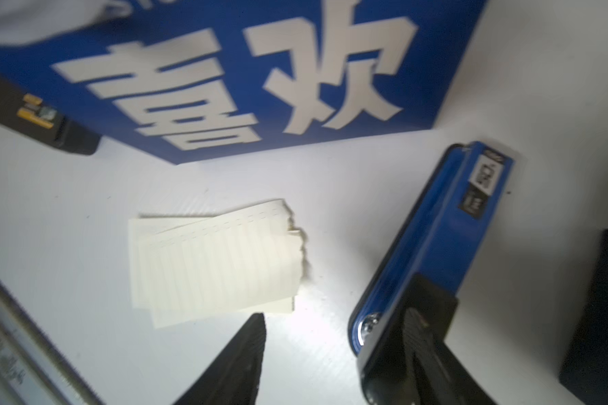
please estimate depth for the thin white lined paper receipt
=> It's 19 centimeters away.
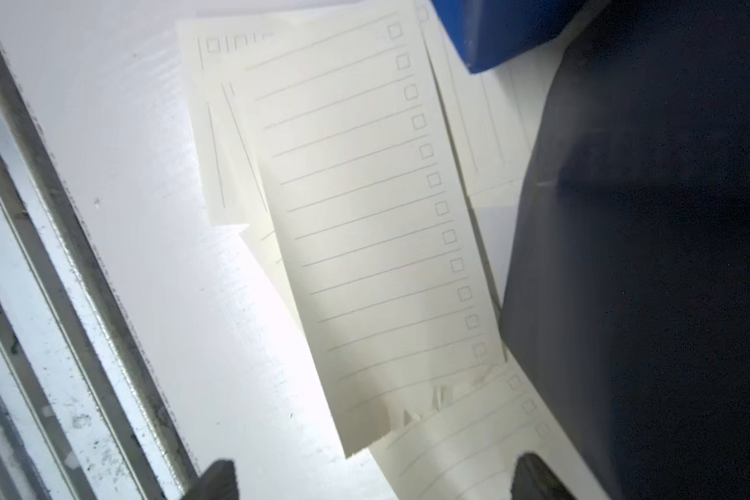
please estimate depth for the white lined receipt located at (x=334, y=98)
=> It's 16 centimeters away.
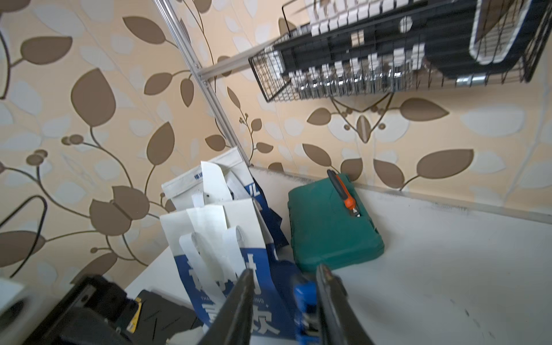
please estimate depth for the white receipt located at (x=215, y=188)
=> It's 44 centimeters away.
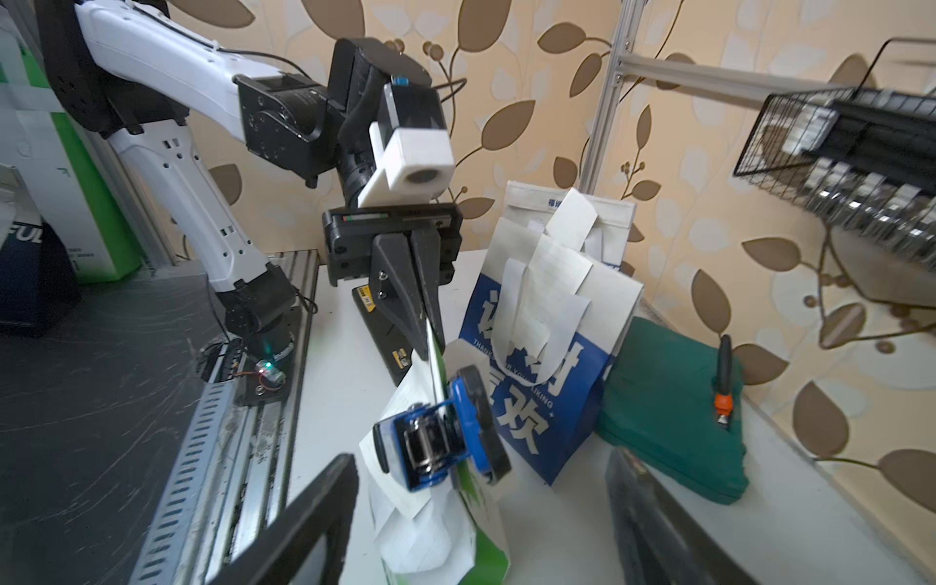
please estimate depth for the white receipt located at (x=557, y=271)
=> It's 39 centimeters away.
